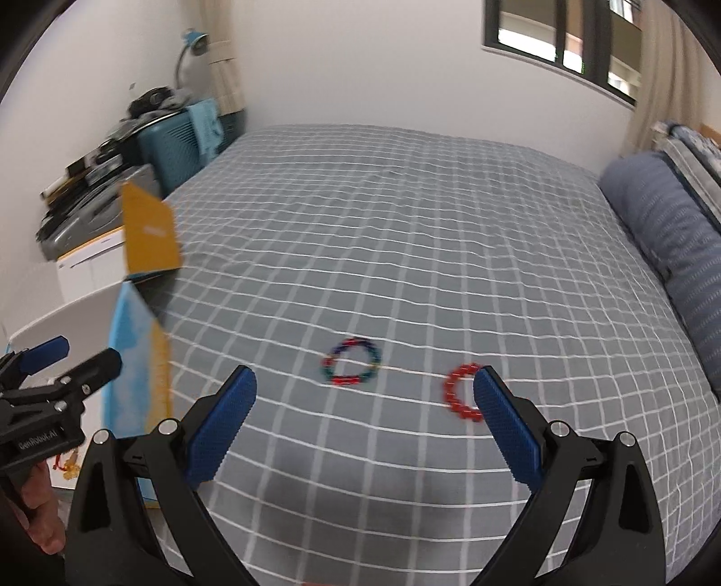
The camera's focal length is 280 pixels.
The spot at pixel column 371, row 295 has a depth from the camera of 15.4 in.
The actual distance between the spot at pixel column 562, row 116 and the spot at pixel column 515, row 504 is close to 46.7 in.
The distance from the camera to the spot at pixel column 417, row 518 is 7.3 in.
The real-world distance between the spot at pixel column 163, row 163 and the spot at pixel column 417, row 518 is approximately 42.4 in.
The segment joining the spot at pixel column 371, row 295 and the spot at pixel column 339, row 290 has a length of 1.8 in.
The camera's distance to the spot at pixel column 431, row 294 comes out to 15.6 in.
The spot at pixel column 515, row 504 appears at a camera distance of 7.2 in.
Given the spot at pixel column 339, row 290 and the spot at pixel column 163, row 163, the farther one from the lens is the spot at pixel column 163, row 163.
